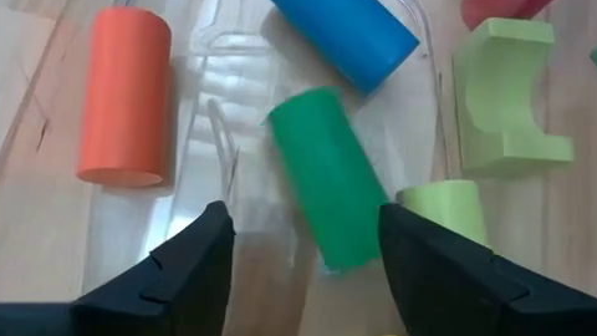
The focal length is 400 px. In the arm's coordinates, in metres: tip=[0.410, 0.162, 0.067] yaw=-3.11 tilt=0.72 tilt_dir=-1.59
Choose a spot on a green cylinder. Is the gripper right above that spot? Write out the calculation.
Green cylinder: pixel (330, 176)
Where the gripper would land: (288, 252)
Gap right in the image ≈ 0.013 m
Gap up in the image ≈ 0.023 m
Image right, in the arm's axes = (cos(yaw), sin(yaw)) = (cos(-3.11), sin(-3.11)) = (-1.000, -0.032)
Image up, in the arm's axes = (-sin(yaw), cos(yaw)) = (0.032, -1.000)
Move = gap right × image right + gap up × image up = 0.013 × (-1.000, -0.032) + 0.023 × (0.032, -1.000) = (-0.012, -0.023) m
New position = tip + move = (0.410, 0.162) + (-0.012, -0.023) = (0.398, 0.139) m
Length of the move = √((-0.012)² + (-0.023)²) = 0.026 m
Lined up (within 0.02 m)? 0.026 ≥ 0.02, so no
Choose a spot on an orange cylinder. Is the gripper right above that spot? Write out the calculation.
Orange cylinder: pixel (123, 95)
Where the gripper would land: (288, 252)
Gap right in the image ≈ -0.060 m
Gap up in the image ≈ 0.047 m
Image right, in the arm's axes = (cos(yaw), sin(yaw)) = (cos(-3.11), sin(-3.11)) = (-1.000, -0.032)
Image up, in the arm's axes = (-sin(yaw), cos(yaw)) = (0.032, -1.000)
Move = gap right × image right + gap up × image up = -0.060 × (-1.000, -0.032) + 0.047 × (0.032, -1.000) = (0.062, -0.045) m
New position = tip + move = (0.410, 0.162) + (0.062, -0.045) = (0.472, 0.117) m
Length of the move = √(0.062² + (-0.045)²) = 0.077 m
Lined up (within 0.02 m)? 0.077 ≥ 0.02, so no
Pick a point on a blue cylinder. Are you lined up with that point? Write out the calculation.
Blue cylinder: pixel (341, 18)
Where the gripper would land: (288, 252)
Gap right in the image ≈ 0.019 m
Gap up in the image ≈ 0.084 m
Image right, in the arm's axes = (cos(yaw), sin(yaw)) = (cos(-3.11), sin(-3.11)) = (-1.000, -0.032)
Image up, in the arm's axes = (-sin(yaw), cos(yaw)) = (0.032, -1.000)
Move = gap right × image right + gap up × image up = 0.019 × (-1.000, -0.032) + 0.084 × (0.032, -1.000) = (-0.016, -0.085) m
New position = tip + move = (0.410, 0.162) + (-0.016, -0.085) = (0.394, 0.077) m
Length of the move = √((-0.016)² + (-0.085)²) = 0.086 m
Lined up (within 0.02 m)? 0.086 ≥ 0.02, so no
